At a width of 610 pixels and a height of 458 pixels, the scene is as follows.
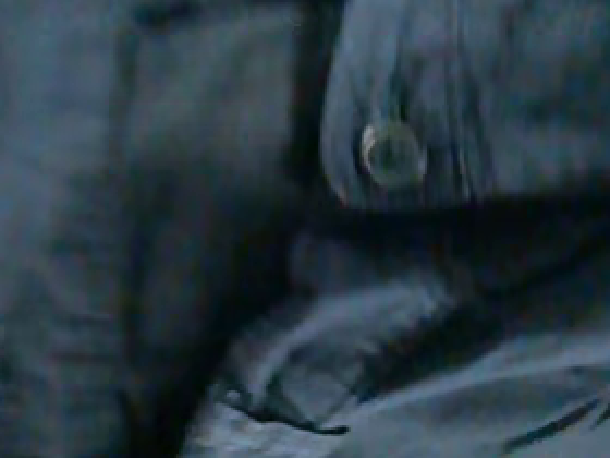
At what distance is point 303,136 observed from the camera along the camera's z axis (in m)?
0.202

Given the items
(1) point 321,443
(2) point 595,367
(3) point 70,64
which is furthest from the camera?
(2) point 595,367

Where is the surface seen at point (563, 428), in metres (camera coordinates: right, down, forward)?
(0.086, 0.067, 0.238)

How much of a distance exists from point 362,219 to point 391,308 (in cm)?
2.7

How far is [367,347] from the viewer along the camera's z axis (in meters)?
0.203

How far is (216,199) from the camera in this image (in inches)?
7.90

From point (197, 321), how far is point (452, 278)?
7.6 centimetres

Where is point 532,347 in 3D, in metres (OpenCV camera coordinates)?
(0.067, 0.035, 0.212)

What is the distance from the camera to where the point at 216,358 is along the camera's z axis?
21.2 cm

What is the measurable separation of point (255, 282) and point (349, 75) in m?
0.064

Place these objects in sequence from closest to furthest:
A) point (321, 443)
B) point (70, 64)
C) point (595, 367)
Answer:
point (70, 64), point (321, 443), point (595, 367)

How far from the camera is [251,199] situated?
0.666ft

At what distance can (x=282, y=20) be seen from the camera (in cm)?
19.3

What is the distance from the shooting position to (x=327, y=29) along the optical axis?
0.643ft

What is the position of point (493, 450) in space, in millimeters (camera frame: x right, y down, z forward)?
(62, 73, 233)

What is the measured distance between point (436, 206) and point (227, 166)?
0.208 feet

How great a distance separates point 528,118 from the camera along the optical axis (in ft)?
0.710

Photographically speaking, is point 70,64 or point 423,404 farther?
point 423,404

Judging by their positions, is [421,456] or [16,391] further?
[421,456]

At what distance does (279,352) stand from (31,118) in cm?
9.2

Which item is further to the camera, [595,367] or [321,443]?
[595,367]

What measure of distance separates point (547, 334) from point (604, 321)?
0.020 m

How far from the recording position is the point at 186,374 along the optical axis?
8.32 inches
